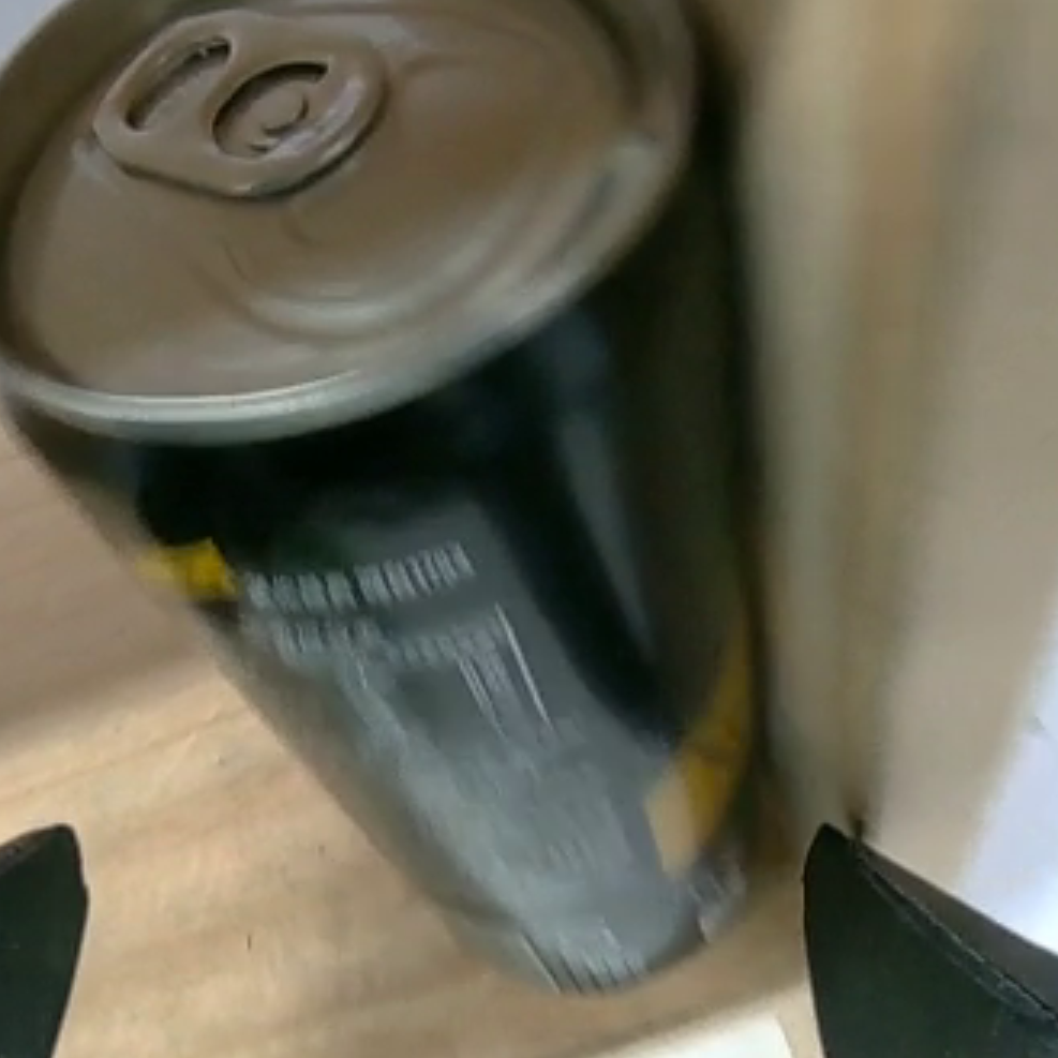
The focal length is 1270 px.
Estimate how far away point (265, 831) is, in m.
0.225
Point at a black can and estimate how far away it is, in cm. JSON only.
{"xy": [393, 493], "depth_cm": 8.3}
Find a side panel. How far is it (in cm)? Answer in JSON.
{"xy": [972, 368], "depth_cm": 7.0}
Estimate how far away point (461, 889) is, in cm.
14.9
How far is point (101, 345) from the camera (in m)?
0.081
